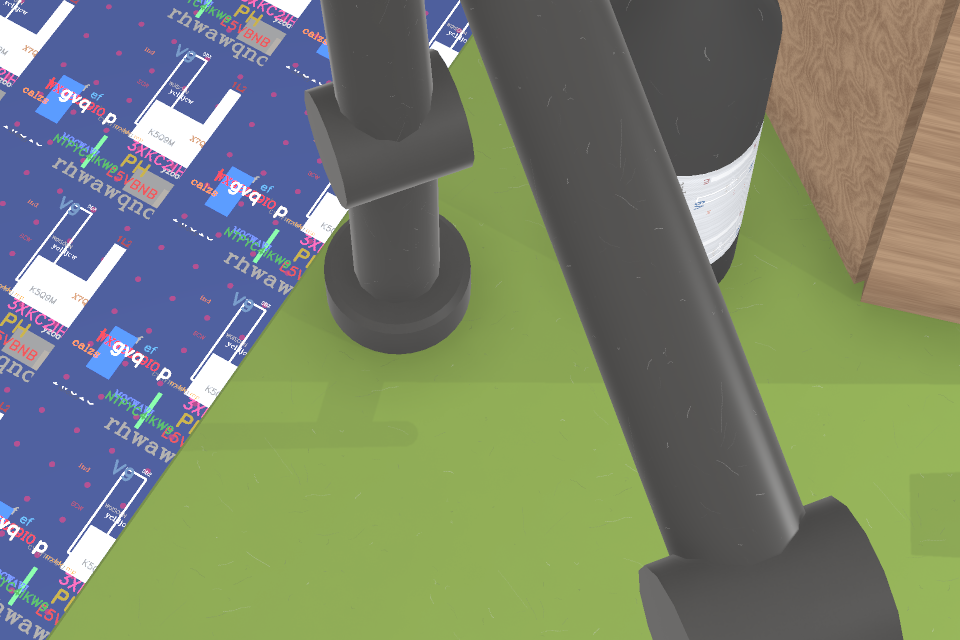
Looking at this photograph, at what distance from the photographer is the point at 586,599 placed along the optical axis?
51.90 inches

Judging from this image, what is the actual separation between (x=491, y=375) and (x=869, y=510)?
221 mm

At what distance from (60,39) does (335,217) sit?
306 millimetres

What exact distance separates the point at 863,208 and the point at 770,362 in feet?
0.34

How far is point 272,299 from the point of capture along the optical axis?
6.804 feet

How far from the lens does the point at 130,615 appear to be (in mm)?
1314

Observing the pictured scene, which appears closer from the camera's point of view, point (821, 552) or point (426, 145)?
point (821, 552)

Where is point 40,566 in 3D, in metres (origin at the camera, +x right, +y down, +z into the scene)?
(-0.353, 0.198, 1.972)

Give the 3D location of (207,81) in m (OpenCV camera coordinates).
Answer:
(-0.240, -0.210, 2.164)

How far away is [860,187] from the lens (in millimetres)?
1332

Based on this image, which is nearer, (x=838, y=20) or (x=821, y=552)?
(x=821, y=552)

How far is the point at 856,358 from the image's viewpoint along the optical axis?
1.38 m

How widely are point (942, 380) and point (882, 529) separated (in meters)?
0.10

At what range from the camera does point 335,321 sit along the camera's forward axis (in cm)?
138.3

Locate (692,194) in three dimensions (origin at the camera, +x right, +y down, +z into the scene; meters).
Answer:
(0.110, -0.065, 1.271)

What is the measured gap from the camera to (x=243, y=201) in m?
2.11

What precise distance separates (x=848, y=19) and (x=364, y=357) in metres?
0.33

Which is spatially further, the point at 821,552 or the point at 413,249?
the point at 413,249

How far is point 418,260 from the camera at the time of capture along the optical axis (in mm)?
1316

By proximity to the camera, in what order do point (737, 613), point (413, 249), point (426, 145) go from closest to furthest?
point (737, 613) < point (426, 145) < point (413, 249)

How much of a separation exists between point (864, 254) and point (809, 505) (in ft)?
1.87

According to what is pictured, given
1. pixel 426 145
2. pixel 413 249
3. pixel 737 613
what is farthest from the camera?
pixel 413 249

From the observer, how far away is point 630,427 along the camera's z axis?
2.654 ft
